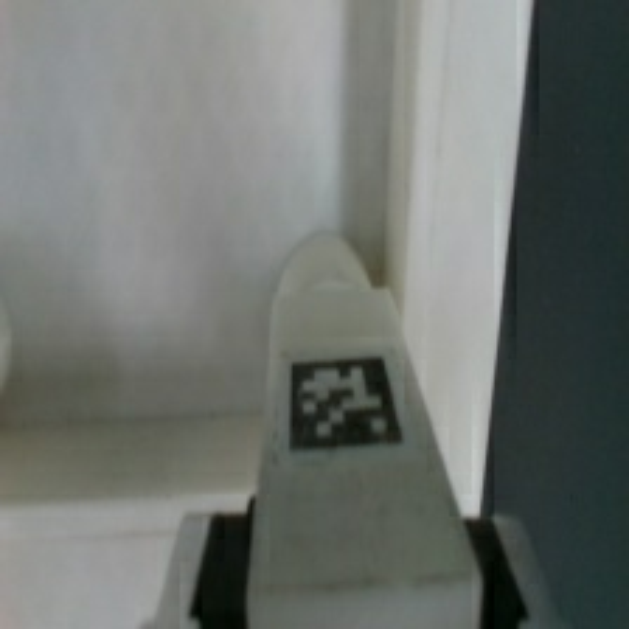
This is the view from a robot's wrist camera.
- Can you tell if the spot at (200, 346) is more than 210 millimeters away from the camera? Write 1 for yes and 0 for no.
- 0
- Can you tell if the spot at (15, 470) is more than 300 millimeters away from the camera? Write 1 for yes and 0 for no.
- 0
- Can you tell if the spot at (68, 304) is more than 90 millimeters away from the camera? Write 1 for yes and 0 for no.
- 1
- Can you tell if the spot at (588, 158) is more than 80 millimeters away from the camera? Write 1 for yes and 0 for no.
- 1
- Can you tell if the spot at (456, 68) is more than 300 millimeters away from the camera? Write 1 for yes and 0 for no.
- 0
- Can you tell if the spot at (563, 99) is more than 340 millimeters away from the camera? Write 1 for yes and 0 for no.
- 0
